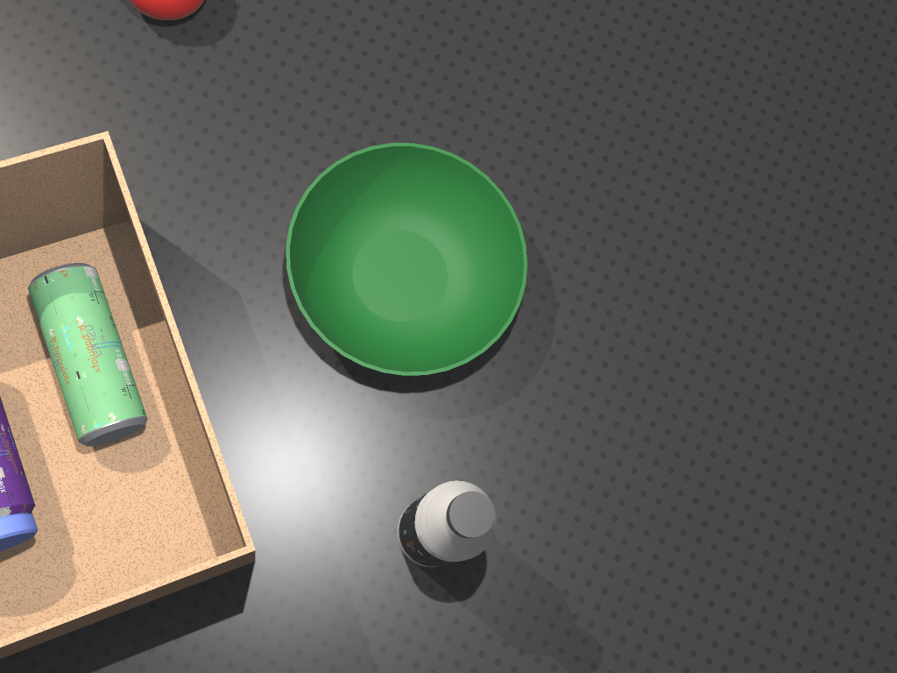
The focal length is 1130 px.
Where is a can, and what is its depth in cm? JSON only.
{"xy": [87, 354], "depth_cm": 84.0}
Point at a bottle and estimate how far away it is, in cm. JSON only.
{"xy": [447, 525], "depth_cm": 75.4}
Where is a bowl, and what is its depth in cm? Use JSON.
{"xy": [406, 258], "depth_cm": 95.4}
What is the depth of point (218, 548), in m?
0.875
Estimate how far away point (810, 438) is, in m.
0.981
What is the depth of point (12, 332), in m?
0.887
